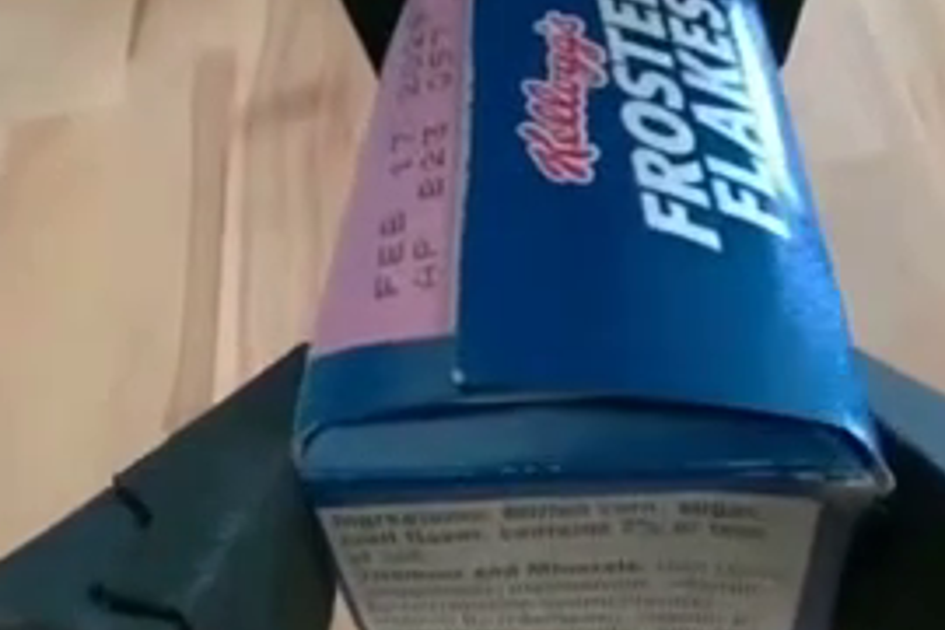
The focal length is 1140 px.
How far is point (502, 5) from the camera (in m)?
0.103
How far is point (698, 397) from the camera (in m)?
0.075
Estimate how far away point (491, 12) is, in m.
0.103
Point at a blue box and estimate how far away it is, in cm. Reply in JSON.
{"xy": [593, 470], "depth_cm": 7.6}
